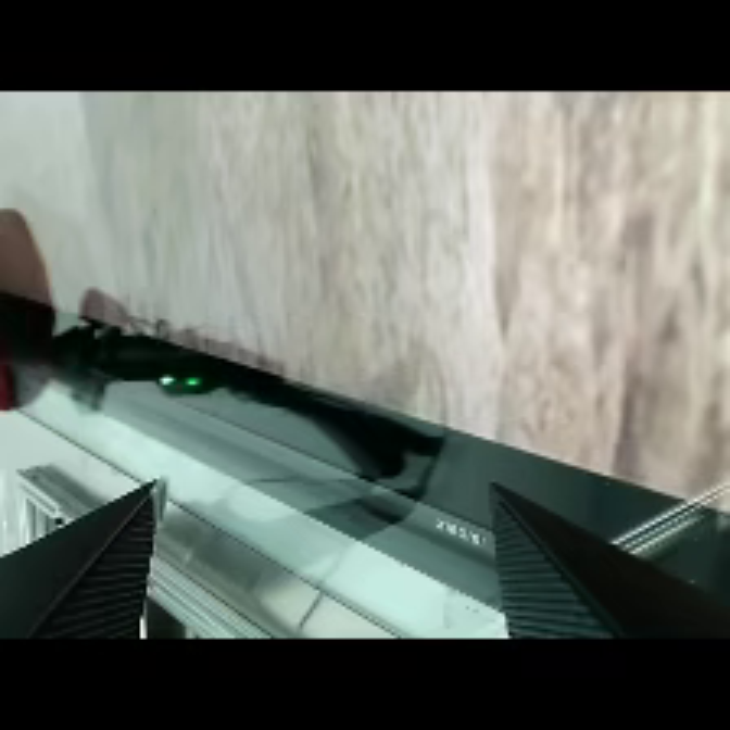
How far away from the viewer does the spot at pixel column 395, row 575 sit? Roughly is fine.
38 centimeters
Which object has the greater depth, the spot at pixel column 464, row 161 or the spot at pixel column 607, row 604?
The spot at pixel column 464, row 161
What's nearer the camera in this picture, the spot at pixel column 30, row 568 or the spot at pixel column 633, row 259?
The spot at pixel column 30, row 568
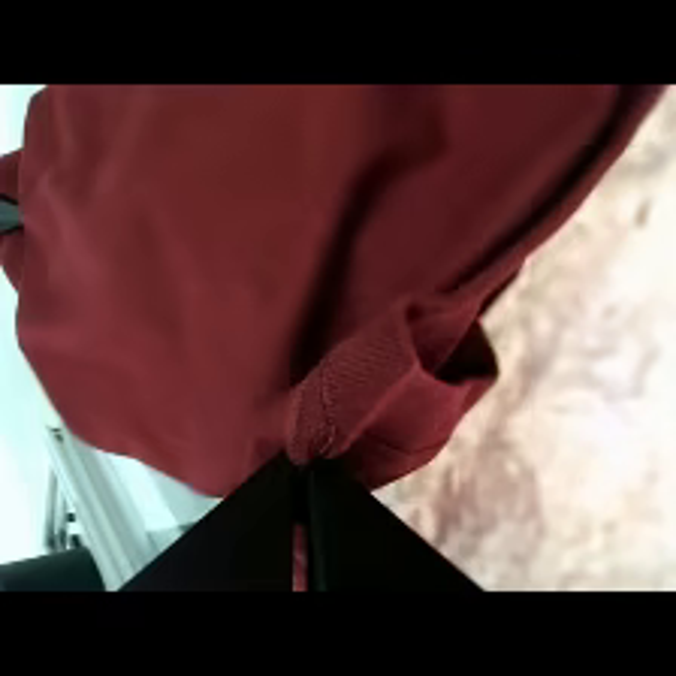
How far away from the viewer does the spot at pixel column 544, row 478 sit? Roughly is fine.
20 centimeters
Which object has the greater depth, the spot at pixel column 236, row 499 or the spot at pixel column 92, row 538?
The spot at pixel column 92, row 538
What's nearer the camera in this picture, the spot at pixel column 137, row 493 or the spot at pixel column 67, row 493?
The spot at pixel column 137, row 493
